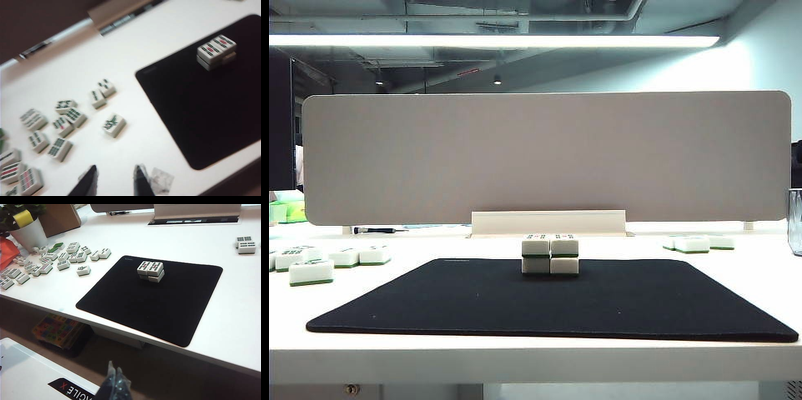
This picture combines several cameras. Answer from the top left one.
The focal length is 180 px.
Q: Please compute the straight-line distance between the bare tabletop at (135, 118) and the loose tiles at (61, 122). Give it in mm. Just the number.
A: 173
Q: Please identify which of the point at (226, 14) and the bare tabletop at (135, 118) is nearest the camera.
A: bare tabletop at (135, 118)
Q: Give me the depth of the point at (180, 35). Give it in mm. Just the number.
A: 533
Q: Estimate the camera's range to the point at (150, 107). Give it in mm. Just the number.
A: 409
Q: what is distance of the loose tiles at (61, 122) to the camera
Give it in mm. Just the number.
A: 430
Q: Tell me which of the point at (101, 65) and the point at (37, 64) sits nearer to the lens.
A: point at (101, 65)
